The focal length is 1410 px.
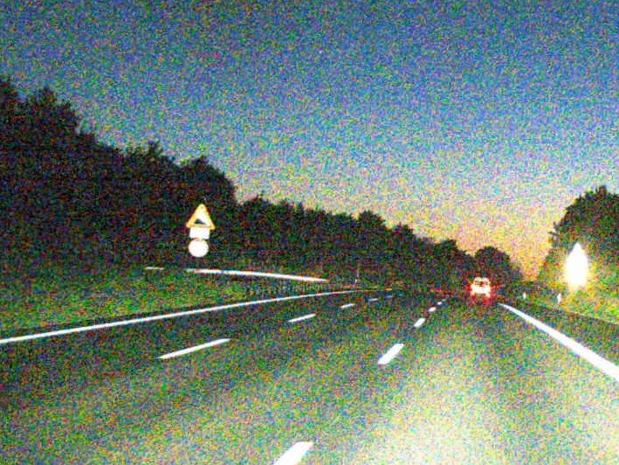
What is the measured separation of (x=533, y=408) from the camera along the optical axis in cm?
1604

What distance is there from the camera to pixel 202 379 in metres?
19.8

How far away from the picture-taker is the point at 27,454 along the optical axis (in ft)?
39.9

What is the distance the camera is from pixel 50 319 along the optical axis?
3683cm

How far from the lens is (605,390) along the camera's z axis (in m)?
18.6

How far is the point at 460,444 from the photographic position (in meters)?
12.7

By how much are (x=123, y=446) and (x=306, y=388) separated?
6.04m

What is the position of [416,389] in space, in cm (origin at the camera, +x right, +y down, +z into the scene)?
(141, 198, 1865)

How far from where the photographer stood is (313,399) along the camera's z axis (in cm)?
1721

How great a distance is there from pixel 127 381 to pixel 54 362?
401cm

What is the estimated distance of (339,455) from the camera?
465 inches

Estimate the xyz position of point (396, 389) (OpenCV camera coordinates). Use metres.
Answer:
(1.15, 1.97, 18.66)

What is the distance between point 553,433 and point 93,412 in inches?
198

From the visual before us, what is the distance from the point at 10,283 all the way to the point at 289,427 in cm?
2364

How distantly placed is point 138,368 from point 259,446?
383 inches

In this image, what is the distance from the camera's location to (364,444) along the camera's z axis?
12.6 metres

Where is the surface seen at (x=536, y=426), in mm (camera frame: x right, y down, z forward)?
(2266, 1864, 13979)
